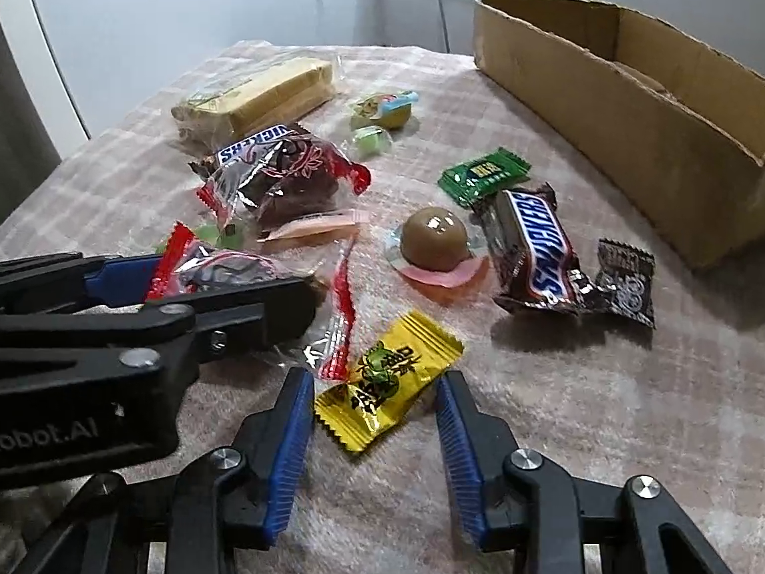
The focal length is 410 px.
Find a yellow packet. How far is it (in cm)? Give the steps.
Position in the image: (416, 350)
Endpoints: (333, 434), (442, 328)
Size in the image = √((442 − 333)² + (434 − 328)²) = 152 px
Actual size ≈ 4.8 cm
Distance from the camera = focal length × actual size / size in the image = 410 × 4.8 / 152 = 12.9 cm
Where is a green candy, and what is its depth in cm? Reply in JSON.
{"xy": [468, 181], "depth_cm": 19.0}
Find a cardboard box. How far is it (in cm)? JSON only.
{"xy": [716, 155], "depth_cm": 10.8}
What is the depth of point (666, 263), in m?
0.149
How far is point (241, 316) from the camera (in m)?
0.098
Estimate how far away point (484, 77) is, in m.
0.286
